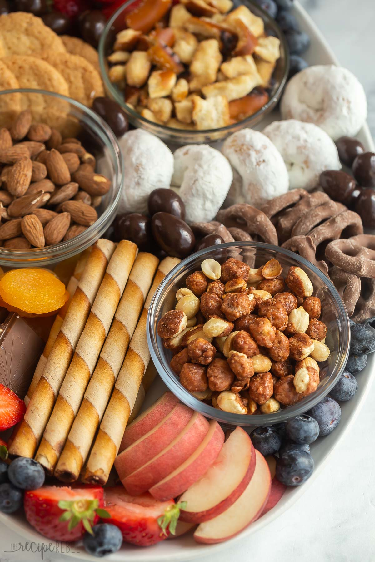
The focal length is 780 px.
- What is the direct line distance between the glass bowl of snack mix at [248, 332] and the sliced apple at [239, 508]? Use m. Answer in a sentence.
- That's roughly 0.085 metres.
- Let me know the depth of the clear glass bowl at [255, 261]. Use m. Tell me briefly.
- Approximately 0.433 metres.
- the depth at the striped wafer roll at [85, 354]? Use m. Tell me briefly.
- Depth: 0.399 metres.
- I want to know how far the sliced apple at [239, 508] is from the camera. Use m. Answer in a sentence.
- The depth is 0.367 metres.
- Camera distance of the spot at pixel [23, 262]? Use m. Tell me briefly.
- 0.423 metres from the camera.
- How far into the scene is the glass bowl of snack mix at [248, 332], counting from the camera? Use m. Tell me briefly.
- Somewhere near 0.391 metres.
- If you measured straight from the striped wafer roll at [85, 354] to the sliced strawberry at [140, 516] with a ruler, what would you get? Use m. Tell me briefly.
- roughly 0.086 metres
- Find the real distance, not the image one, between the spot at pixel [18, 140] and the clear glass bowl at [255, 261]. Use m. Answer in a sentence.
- The distance is about 0.153 metres.
